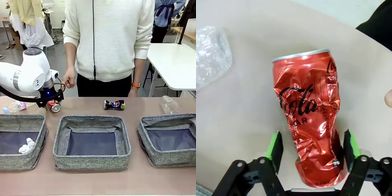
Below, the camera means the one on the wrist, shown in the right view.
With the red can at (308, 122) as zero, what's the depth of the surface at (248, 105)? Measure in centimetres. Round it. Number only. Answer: 4
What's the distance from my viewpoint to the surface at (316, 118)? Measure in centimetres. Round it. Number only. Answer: 11
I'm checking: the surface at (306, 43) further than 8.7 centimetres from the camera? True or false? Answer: true
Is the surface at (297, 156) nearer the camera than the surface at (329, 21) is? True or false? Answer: false
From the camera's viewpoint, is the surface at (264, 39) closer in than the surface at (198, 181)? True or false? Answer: true
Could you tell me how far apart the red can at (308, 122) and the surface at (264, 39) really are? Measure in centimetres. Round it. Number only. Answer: 9
